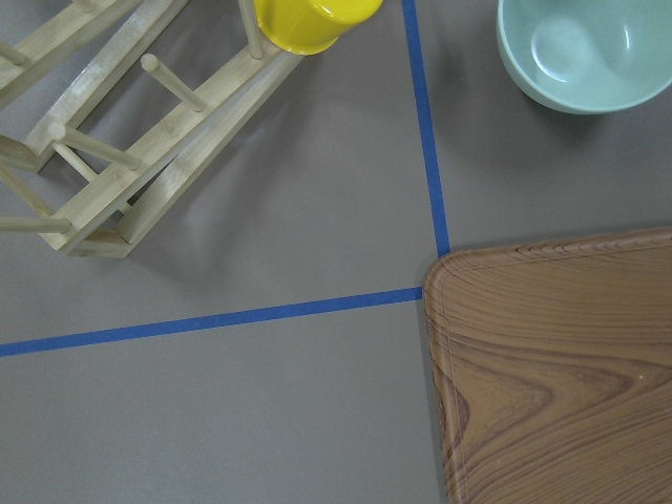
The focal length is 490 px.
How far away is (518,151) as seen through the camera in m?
0.386

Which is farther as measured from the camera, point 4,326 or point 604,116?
point 4,326

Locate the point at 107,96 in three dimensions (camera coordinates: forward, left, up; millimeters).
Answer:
(405, 190, 132)

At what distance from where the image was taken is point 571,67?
38.0 centimetres

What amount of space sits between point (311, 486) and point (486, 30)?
1.280ft

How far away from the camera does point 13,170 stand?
0.406m

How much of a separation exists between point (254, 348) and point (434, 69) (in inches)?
10.47

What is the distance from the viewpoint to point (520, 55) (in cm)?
37.0

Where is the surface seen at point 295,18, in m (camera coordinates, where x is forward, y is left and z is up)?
(0.309, 0.026, 0.150)

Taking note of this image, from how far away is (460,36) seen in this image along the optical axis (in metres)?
0.389

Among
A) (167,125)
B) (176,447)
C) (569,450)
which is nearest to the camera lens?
(167,125)

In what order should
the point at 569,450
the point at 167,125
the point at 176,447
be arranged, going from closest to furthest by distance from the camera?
the point at 167,125, the point at 569,450, the point at 176,447

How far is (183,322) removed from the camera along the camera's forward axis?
1.309ft

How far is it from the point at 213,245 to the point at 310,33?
0.587ft

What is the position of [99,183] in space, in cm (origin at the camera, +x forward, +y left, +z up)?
(31.1, 15.1, 4.6)

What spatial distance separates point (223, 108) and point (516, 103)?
22.7 centimetres

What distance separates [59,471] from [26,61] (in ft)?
1.049

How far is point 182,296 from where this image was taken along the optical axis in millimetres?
399

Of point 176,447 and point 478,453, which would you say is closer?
point 478,453

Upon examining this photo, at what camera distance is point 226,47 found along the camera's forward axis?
0.400 m

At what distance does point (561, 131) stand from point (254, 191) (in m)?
0.248

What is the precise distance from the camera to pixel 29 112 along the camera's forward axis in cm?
40.8

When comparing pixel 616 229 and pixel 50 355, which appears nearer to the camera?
pixel 616 229
